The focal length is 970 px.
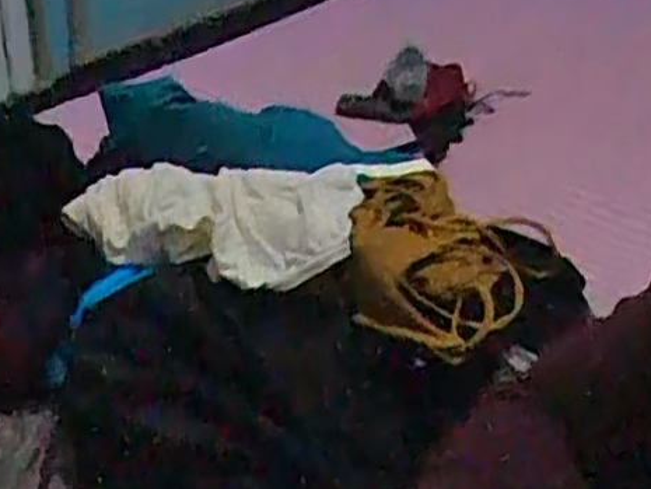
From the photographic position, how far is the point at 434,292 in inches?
24.79

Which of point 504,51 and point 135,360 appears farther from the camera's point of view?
point 504,51

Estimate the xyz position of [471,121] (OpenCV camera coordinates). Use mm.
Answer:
(166, -140, 1099)

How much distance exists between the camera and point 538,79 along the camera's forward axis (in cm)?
114.2

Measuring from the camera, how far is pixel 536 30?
114.8 cm

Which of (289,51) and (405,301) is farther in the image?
(289,51)

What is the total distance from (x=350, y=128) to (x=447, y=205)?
1.059 feet

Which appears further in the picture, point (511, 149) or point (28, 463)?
point (511, 149)

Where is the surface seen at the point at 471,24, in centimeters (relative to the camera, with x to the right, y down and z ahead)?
(16.2, -24.4, 107.5)

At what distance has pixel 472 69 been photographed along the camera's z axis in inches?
43.87

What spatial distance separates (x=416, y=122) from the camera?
107.4 cm

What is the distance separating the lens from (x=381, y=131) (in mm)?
1040

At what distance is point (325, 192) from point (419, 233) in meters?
0.10

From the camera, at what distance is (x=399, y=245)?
65.2 cm

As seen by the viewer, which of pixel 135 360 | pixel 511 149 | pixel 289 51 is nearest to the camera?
pixel 135 360

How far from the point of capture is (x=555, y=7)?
3.730 feet

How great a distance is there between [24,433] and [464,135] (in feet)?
2.11

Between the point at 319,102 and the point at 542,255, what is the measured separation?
1.288 ft

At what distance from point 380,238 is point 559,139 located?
47.7cm

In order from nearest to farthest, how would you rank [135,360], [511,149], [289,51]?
[135,360] < [289,51] < [511,149]

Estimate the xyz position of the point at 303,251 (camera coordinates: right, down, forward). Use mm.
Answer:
(-13, 4, 567)

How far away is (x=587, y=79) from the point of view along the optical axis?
3.593 ft

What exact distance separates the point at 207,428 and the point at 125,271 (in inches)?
4.41
